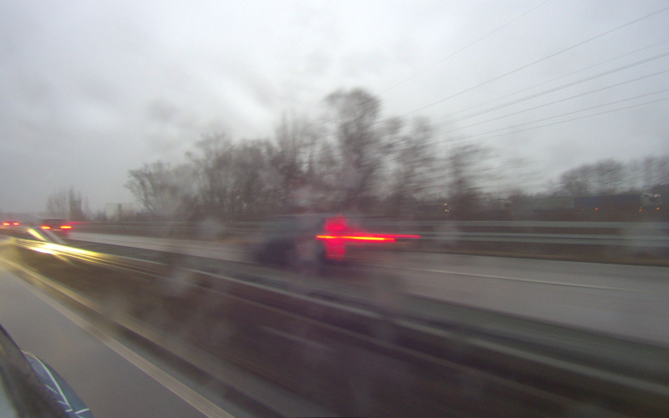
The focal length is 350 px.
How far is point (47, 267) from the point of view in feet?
30.5

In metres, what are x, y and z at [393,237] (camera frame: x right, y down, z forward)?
(1.23, 0.56, 6.68)

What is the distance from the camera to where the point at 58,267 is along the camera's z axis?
29.7ft

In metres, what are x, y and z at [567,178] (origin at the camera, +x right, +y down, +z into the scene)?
(10.04, -1.19, 14.68)

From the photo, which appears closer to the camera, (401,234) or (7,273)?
(401,234)

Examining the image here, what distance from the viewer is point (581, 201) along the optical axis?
45.5 ft

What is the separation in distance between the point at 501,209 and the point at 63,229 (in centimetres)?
2704

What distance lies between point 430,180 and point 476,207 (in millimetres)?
4051

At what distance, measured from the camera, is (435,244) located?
7085 millimetres

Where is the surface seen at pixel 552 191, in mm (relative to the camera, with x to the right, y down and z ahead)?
(9775, -700, 15219)

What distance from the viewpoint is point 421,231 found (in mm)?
6594

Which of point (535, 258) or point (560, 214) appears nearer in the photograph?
point (535, 258)

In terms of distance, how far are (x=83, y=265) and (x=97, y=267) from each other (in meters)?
0.31

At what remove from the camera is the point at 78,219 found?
61022 millimetres

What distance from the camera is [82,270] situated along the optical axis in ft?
28.3

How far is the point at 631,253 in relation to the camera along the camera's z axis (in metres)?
10.6

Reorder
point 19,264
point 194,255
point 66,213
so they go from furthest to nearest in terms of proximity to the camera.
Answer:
1. point 66,213
2. point 194,255
3. point 19,264

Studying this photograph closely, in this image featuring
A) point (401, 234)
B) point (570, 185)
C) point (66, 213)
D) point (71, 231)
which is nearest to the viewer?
point (401, 234)

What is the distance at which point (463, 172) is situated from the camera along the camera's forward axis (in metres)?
16.8

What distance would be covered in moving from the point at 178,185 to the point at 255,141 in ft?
32.7

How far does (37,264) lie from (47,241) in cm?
166

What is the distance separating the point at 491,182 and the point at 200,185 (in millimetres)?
32964
